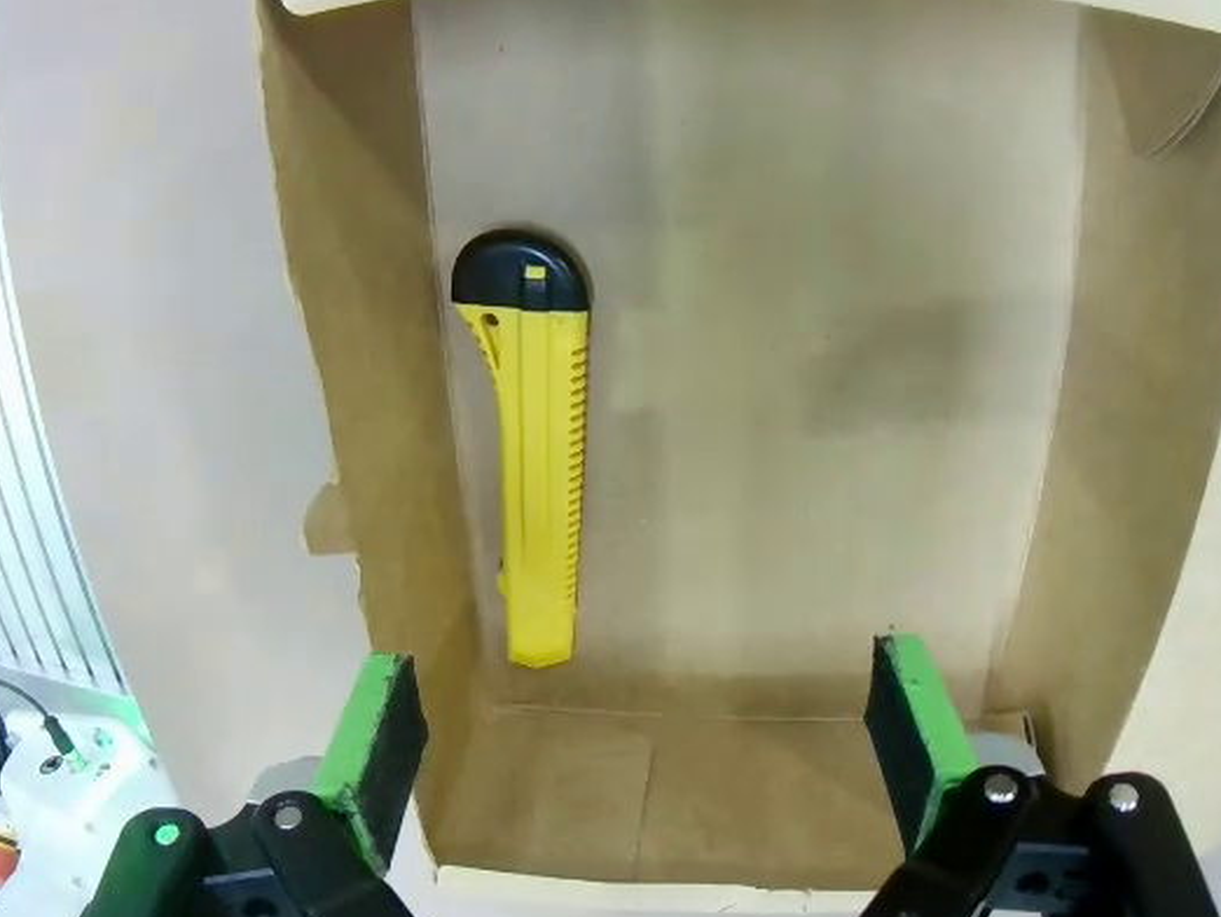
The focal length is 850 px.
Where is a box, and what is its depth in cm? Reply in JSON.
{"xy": [1133, 384], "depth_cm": 17.5}
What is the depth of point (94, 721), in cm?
53.7
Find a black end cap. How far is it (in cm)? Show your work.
Location: (522, 274)
Edge pixels: (452, 270), (581, 270)
Span in pixels = 581 - 452 = 129 px
Physical span ~ 3.5 cm
Distance = focal length * physical span / span in pixels = 850 * 3.5 / 129 = 23.1 cm
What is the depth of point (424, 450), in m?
0.229
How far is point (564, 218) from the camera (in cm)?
22.5
